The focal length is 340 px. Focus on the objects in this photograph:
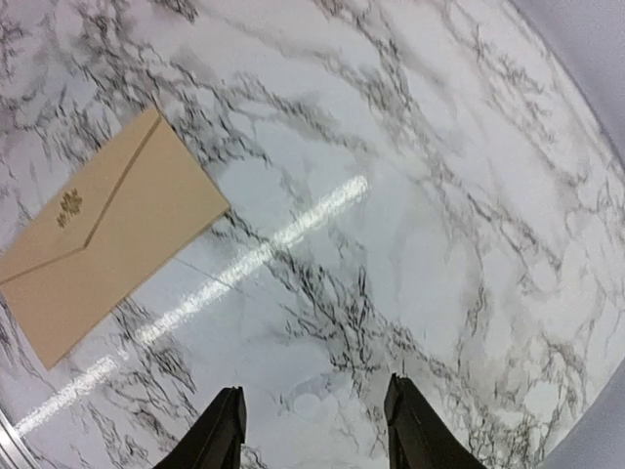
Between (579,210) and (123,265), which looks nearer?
(123,265)

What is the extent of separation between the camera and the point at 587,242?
25.9 cm

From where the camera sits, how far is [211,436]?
67 millimetres

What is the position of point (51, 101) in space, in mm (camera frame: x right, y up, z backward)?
(-235, 122, -236)

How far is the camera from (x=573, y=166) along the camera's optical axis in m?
0.265

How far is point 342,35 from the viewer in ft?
0.844

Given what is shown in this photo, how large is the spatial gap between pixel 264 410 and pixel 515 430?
0.776 ft

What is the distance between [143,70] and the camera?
0.243 m

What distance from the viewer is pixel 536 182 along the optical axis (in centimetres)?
25.9

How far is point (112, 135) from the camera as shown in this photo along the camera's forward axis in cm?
23.7

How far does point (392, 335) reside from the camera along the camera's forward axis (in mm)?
239

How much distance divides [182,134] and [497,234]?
0.268 meters

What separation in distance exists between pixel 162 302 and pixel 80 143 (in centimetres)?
15.2

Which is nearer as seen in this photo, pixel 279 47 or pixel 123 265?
pixel 123 265

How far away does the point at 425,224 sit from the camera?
0.812ft

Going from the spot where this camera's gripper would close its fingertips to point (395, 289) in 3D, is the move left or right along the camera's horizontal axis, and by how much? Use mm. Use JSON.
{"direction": "right", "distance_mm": 66}

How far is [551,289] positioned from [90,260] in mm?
398

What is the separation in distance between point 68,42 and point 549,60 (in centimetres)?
51.1

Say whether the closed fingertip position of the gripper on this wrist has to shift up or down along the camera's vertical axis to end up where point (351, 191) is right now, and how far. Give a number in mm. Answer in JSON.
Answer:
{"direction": "up", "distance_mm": 82}

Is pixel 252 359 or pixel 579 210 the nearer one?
pixel 252 359

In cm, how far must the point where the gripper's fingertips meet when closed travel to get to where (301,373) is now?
14.8

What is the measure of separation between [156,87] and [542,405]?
0.456 m

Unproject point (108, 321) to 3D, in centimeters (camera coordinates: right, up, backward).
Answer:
(-15.1, -6.9, -22.5)

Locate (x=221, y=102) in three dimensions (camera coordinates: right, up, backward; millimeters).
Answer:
(-65, 102, -245)

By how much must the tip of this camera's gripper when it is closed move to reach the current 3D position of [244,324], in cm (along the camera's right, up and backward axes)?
(-4.4, -1.4, -13.9)
